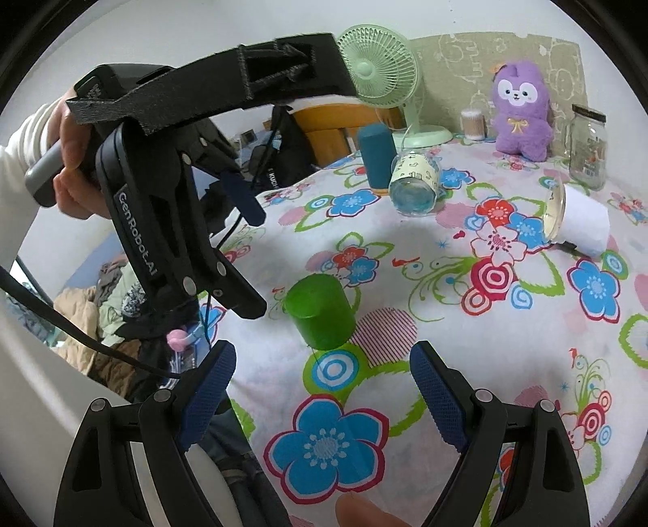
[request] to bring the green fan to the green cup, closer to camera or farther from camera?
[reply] closer
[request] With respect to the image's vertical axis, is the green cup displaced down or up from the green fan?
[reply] down
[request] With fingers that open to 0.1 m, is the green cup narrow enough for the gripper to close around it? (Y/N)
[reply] Y
